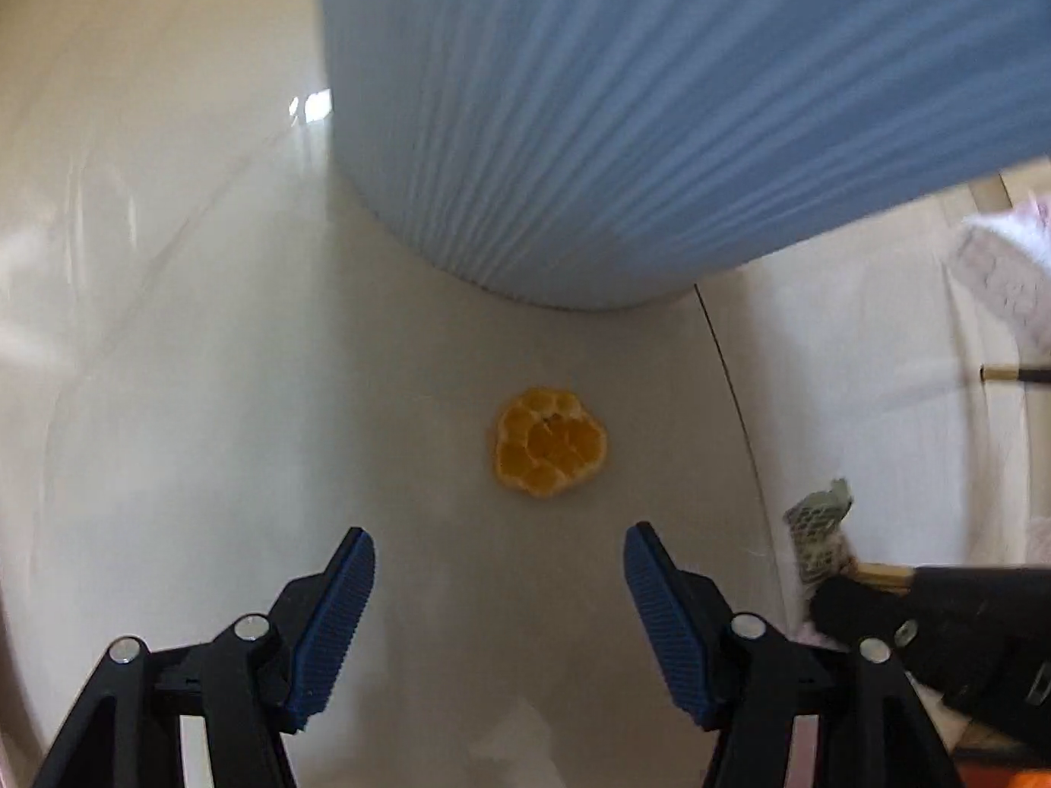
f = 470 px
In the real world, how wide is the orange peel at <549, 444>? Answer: It's about 4.7 centimeters across.
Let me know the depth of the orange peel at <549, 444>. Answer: The orange peel at <549, 444> sits about 17.8 centimeters away.
